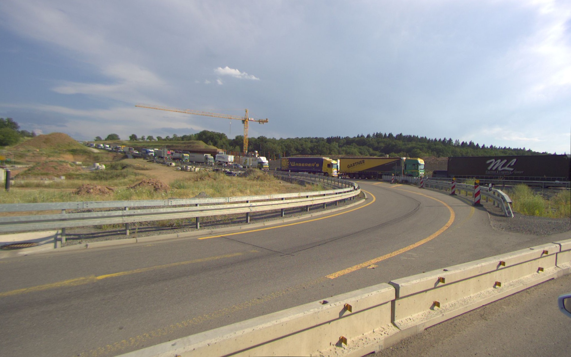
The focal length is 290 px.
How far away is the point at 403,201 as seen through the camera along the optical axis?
18.4 m

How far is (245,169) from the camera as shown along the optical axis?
6222 cm

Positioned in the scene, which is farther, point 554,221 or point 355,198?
point 355,198

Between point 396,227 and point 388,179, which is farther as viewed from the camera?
point 388,179

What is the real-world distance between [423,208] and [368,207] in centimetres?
261

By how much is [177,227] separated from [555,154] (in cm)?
4585

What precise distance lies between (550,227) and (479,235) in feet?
12.2

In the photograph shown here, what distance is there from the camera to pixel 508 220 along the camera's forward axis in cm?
1089

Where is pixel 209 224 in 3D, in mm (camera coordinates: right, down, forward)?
(-2535, 1363, 9549)

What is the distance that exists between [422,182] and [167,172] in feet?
164

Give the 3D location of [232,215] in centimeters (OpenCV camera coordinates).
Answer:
(-208, 126, 1107)

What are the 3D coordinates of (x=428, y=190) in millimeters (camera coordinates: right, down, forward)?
(13271, 930, 27578)

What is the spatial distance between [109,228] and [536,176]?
47.0 m

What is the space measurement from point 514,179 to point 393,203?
30.5 meters

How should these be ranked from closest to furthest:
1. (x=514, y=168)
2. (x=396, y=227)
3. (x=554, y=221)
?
1. (x=396, y=227)
2. (x=554, y=221)
3. (x=514, y=168)

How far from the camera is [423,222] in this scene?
1014 cm

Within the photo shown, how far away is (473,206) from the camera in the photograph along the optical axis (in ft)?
50.3

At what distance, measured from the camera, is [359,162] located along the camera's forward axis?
56.9 metres

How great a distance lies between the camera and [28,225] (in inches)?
248

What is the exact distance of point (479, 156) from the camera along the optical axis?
138 ft

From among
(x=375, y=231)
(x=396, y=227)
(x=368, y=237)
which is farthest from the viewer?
(x=396, y=227)

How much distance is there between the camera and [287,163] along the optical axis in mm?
71896

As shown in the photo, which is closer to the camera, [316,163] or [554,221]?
[554,221]
